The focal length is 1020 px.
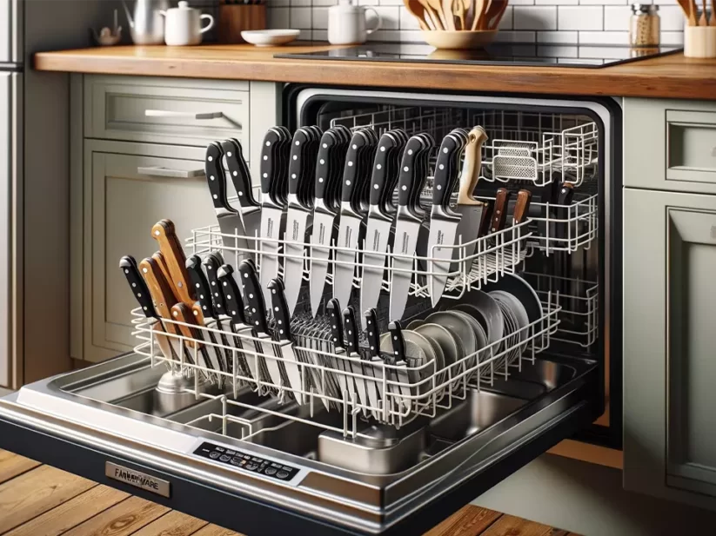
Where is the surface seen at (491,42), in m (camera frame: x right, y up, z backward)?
(0.31, 0.52, -2.38)

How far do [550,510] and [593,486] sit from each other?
0.39 feet

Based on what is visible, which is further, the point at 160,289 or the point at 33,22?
the point at 33,22

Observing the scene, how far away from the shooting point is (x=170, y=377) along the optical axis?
1.74 metres

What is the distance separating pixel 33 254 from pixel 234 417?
3.90ft

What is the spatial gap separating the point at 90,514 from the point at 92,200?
829mm

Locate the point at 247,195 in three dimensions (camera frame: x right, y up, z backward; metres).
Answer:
(-0.19, 0.13, -1.77)

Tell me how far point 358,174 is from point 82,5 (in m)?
1.37

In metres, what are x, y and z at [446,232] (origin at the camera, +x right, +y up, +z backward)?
(0.14, 0.06, -1.59)

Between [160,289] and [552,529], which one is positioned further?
[552,529]

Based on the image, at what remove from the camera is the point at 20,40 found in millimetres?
2445

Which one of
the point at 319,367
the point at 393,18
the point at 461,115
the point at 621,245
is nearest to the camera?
the point at 319,367

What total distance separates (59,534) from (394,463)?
818 millimetres

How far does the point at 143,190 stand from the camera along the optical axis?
2440 mm

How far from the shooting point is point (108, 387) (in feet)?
5.61

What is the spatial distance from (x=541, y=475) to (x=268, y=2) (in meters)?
1.62

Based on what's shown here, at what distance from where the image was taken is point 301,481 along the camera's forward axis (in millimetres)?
1286

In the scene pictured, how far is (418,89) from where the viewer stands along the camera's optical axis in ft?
6.46

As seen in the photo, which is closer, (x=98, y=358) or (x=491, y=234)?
(x=491, y=234)

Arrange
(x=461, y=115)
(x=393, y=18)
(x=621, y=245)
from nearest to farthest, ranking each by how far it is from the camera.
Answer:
(x=621, y=245) < (x=461, y=115) < (x=393, y=18)

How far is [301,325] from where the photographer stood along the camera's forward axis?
5.54 ft

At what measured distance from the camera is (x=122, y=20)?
285 cm

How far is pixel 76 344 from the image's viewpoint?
105 inches
